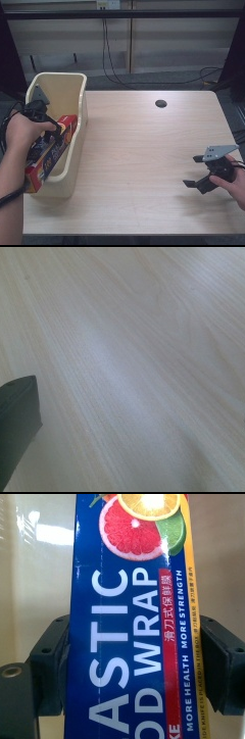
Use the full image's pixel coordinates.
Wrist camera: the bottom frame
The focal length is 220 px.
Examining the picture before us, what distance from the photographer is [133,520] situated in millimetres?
96

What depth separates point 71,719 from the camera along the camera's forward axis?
0.079m

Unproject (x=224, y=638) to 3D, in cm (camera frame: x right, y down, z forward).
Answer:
(3.7, 0.8, 8.2)

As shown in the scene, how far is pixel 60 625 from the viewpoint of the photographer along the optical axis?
0.089 m

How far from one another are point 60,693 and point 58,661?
0.037ft

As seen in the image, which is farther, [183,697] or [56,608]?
[56,608]

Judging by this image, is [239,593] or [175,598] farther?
[239,593]

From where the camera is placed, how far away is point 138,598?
0.294ft

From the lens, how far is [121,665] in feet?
0.275

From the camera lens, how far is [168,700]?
3.26 inches

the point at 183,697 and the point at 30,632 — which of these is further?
the point at 30,632

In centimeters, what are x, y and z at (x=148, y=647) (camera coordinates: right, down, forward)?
(1.0, 1.2, 8.6)

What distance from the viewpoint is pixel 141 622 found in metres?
0.088

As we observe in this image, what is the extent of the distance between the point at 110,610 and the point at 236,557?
76 millimetres

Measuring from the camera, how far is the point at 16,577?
215 mm

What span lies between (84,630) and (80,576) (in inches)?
0.88

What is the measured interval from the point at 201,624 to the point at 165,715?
38 mm
